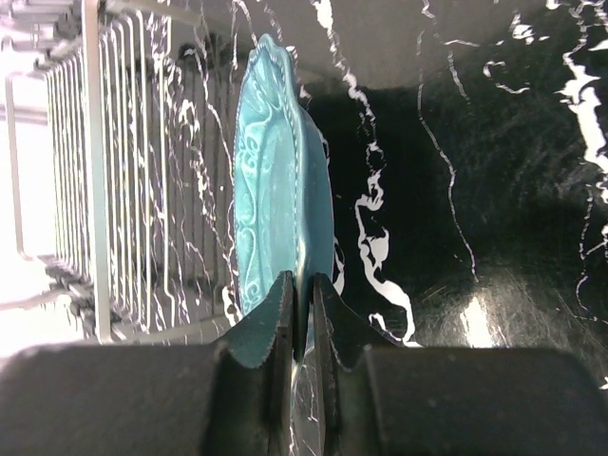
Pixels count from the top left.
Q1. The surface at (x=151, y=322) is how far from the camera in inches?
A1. 18.6 inches.

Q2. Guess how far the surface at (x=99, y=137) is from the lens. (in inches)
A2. 11.5 inches.

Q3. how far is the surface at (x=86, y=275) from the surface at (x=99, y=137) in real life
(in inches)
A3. 12.6 inches.

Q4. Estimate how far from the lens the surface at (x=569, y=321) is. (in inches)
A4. 6.2 inches.

